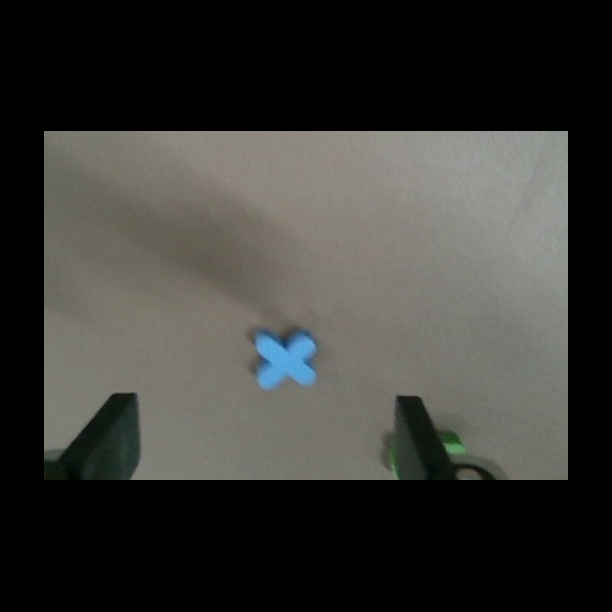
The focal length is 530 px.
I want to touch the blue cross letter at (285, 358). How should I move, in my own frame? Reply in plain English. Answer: 0.5 centimeters right, 0.5 centimeters up and 5.7 centimeters forward to reach the blue cross letter at (285, 358).
